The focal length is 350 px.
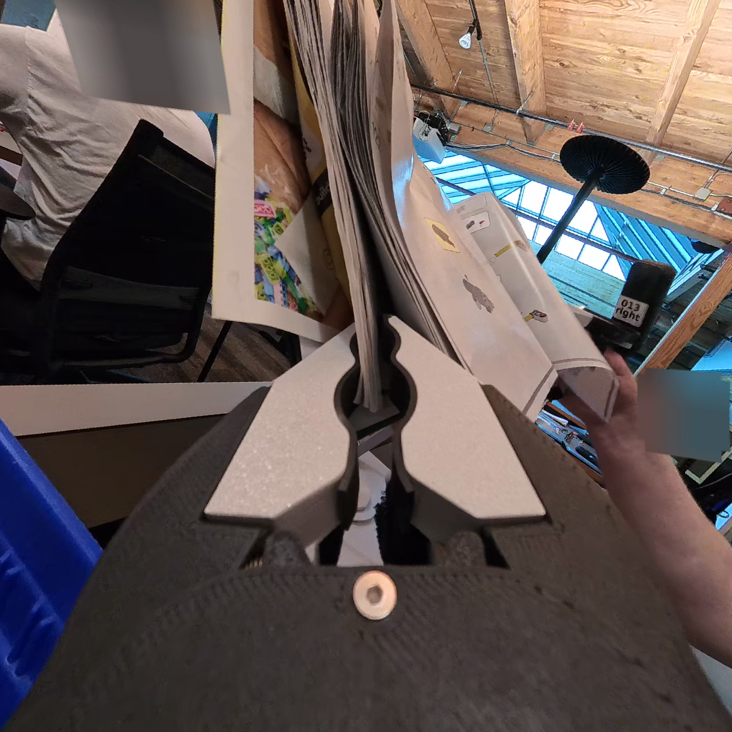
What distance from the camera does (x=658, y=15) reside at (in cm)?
231.0

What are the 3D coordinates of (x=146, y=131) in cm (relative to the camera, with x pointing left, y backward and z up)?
(44.2, -69.9, 47.4)

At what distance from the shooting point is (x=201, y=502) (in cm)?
6.7

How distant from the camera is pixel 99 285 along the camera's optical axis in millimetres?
873

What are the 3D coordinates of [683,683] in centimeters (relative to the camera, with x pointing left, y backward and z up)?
(-4.1, -4.4, -4.1)

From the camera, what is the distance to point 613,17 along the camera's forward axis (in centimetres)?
249.0

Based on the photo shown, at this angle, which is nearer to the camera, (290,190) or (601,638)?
(601,638)

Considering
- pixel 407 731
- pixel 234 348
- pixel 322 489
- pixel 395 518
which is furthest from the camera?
pixel 234 348

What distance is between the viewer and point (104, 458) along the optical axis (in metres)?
0.28

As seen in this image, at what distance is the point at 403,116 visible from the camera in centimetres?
14.3

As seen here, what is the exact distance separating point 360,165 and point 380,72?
39mm

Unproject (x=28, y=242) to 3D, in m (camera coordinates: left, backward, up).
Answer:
(0.808, -0.851, 0.297)

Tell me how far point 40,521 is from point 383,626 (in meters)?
0.15

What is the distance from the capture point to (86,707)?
0.04 meters

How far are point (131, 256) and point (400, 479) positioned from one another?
1050 mm

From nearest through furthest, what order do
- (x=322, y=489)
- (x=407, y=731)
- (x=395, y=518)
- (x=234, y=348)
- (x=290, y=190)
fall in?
1. (x=407, y=731)
2. (x=322, y=489)
3. (x=290, y=190)
4. (x=395, y=518)
5. (x=234, y=348)

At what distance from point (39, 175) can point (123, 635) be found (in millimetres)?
1187

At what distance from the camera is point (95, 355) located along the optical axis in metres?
0.98

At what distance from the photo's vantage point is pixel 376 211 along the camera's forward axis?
126mm

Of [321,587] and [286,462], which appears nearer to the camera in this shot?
[321,587]

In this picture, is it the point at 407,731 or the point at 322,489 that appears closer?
the point at 407,731

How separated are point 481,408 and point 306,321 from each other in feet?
0.23

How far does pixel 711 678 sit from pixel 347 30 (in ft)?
2.55
